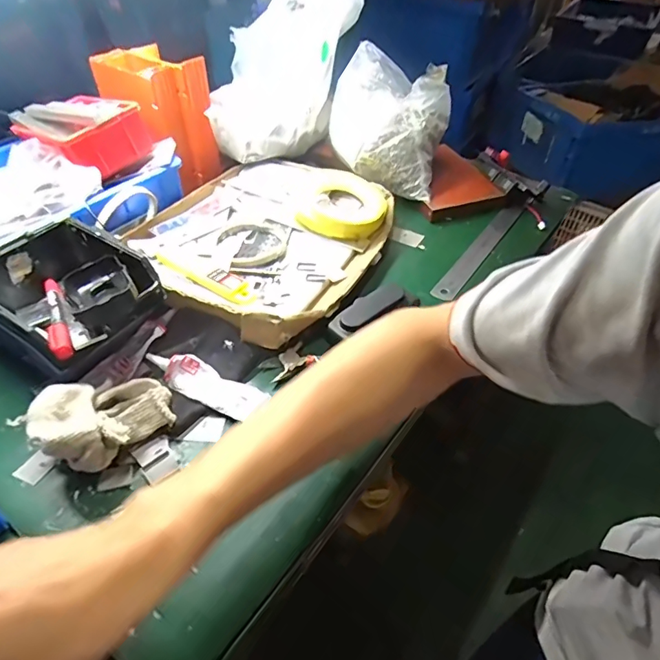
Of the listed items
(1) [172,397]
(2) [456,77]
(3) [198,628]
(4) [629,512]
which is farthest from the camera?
(2) [456,77]

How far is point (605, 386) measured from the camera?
9.98 inches

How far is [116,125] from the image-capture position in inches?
19.84

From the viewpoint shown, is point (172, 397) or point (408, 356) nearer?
point (408, 356)

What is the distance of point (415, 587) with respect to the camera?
1.133 m

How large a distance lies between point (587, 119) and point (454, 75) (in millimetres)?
437

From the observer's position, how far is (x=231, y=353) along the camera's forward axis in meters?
0.443

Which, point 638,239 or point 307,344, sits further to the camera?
point 307,344

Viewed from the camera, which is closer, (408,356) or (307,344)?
(408,356)

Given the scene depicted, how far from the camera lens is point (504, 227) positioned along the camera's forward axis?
0.619 meters

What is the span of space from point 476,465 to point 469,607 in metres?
0.326

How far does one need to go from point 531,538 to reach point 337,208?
0.921 m

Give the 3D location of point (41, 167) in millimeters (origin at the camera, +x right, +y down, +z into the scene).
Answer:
(-304, -171, 495)

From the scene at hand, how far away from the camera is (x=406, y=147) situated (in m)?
0.615

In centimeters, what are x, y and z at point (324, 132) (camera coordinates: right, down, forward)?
(-0.8, -29.3, 69.1)

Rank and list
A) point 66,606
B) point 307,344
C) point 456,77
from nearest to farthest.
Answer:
1. point 66,606
2. point 307,344
3. point 456,77

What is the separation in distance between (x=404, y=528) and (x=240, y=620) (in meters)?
0.954

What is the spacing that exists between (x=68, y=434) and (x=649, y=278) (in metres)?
0.362

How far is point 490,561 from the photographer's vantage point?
111.0 centimetres

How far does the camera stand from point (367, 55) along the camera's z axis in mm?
633

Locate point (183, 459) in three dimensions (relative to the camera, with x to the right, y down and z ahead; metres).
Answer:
(-0.117, 0.104, 0.378)

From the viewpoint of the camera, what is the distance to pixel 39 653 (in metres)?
0.205

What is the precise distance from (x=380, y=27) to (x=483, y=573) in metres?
1.644
